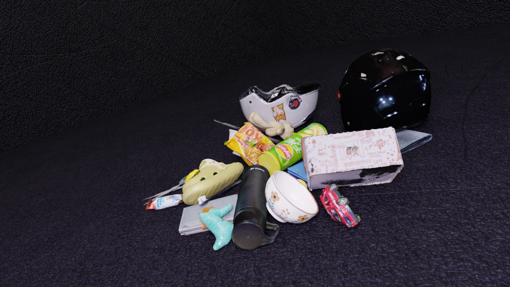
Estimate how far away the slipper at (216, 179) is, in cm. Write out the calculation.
Edges: (182, 200), (241, 163)
Physical span across the view: about 17.3 cm
Span in the image = sqrt((241 - 182)^2 + (200 - 163)^2) = 70 px
Focal length: about 370 px
Distance = focal length * physical span / span in the image = 370 * 17.3 / 70 = 91.4 cm
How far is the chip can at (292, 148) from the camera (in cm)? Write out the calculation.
Edges: (262, 165), (325, 128)
Physical span across the view: about 19.8 cm
Span in the image = sqrt((325 - 262)^2 + (165 - 128)^2) = 73 px
Distance = focal length * physical span / span in the image = 370 * 19.8 / 73 = 100.4 cm
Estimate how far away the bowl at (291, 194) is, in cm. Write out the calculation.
Edges: (266, 205), (318, 206)
Physical span across the view: about 10.1 cm
Span in the image = sqrt((318 - 266)^2 + (206 - 205)^2) = 52 px
Distance = focal length * physical span / span in the image = 370 * 10.1 / 52 = 71.9 cm
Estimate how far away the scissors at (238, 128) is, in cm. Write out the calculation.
Edges: (213, 120), (279, 141)
Physical span across the view: about 21.3 cm
Span in the image = sqrt((279 - 213)^2 + (141 - 120)^2) = 69 px
Distance = focal length * physical span / span in the image = 370 * 21.3 / 69 = 114.2 cm
